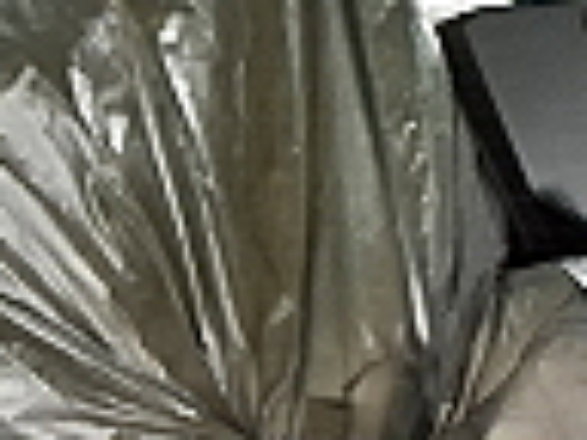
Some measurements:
does the point at 369,308 sit further than 4.1 inches away from the lens
Answer:
yes
Report the depth value at the point at 113,363. I need it in inches.
Answer:
Somewhere near 5.7 inches.
What is the distance between the camera and the point at 204,357? I need it in inches.
Answer:
The depth is 5.6 inches.
Please tell me the depth of the point at 113,424 as seen from the camera. I need it in inches.
Answer:
About 5.8 inches from the camera.
